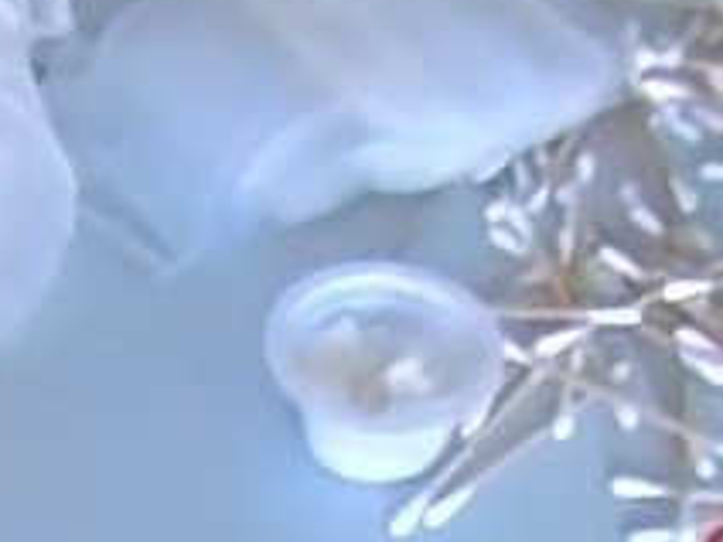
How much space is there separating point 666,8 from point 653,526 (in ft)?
0.637

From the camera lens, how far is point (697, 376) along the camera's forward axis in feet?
1.743

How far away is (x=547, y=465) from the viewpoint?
0.508 meters

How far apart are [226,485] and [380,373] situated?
4.4 cm

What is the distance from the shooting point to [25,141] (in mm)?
549

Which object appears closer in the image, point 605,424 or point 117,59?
point 605,424

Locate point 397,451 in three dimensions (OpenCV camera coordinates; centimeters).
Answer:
(0.8, 4.2, 49.7)

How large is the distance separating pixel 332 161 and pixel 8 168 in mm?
83

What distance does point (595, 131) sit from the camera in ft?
1.909

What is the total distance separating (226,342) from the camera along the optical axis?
0.520m

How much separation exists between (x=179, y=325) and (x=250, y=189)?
41 mm

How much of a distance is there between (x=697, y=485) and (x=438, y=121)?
0.116 meters

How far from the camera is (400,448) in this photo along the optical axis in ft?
1.633

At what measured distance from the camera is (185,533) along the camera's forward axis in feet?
1.606

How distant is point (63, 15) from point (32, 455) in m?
0.146

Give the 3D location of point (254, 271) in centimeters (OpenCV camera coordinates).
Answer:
(-2.7, 0.0, 54.1)

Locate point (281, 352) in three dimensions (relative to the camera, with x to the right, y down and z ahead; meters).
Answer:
(-0.019, 0.019, 0.498)

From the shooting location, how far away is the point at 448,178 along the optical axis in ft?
1.851

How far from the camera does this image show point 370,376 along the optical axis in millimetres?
501
